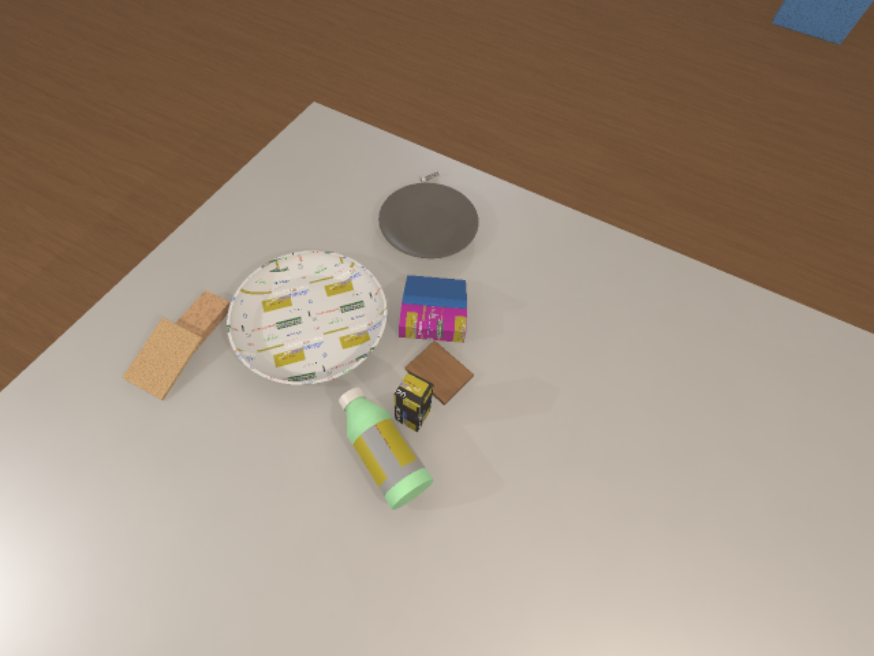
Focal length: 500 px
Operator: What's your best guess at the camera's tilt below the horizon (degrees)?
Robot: 60 deg
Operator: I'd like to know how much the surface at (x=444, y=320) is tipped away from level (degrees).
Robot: 0 deg
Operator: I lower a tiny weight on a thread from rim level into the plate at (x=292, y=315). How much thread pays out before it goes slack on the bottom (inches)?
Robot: 0.9 in
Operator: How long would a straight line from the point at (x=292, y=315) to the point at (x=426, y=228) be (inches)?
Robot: 9.6 in
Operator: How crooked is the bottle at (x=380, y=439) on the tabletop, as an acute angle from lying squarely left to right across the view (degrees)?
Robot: 55 deg
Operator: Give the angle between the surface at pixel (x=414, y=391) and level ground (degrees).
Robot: 0 deg
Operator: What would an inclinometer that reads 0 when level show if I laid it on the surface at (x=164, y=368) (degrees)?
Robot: 15 deg
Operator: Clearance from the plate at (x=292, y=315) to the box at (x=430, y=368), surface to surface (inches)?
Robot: 1.8 in
